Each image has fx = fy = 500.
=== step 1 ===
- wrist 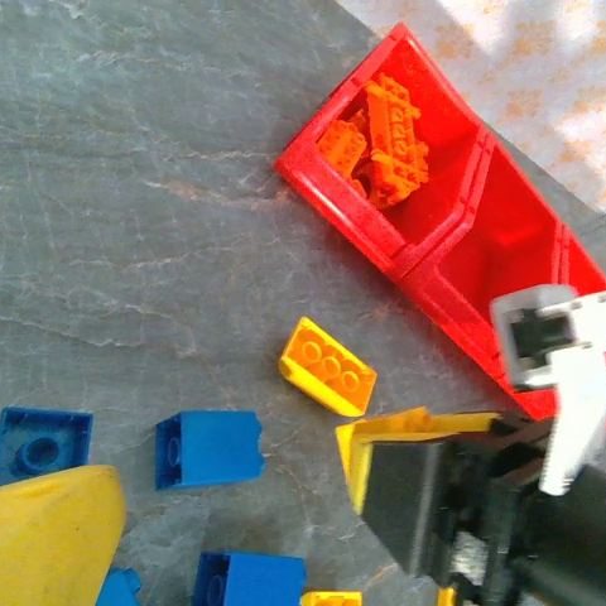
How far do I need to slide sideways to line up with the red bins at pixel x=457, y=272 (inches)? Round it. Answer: 4 to the right
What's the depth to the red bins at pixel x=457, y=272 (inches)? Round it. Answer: 18
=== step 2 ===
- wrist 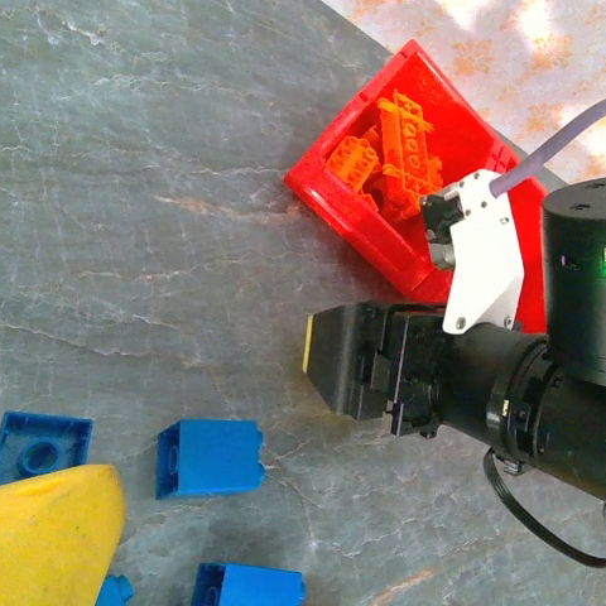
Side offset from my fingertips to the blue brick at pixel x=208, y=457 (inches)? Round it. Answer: 3 to the left
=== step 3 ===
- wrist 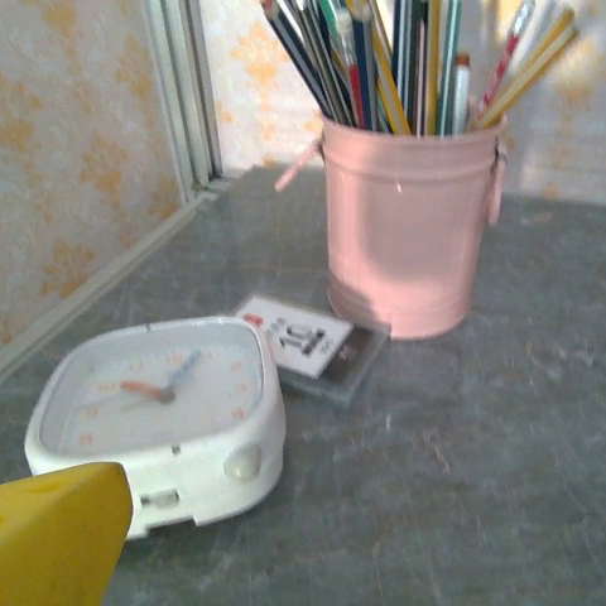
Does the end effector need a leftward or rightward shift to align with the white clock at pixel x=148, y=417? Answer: left
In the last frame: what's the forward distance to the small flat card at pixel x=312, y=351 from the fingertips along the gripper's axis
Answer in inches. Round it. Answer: 6
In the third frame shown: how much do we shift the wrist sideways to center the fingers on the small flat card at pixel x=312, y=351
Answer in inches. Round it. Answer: 1 to the left
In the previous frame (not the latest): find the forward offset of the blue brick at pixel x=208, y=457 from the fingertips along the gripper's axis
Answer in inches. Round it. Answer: 4
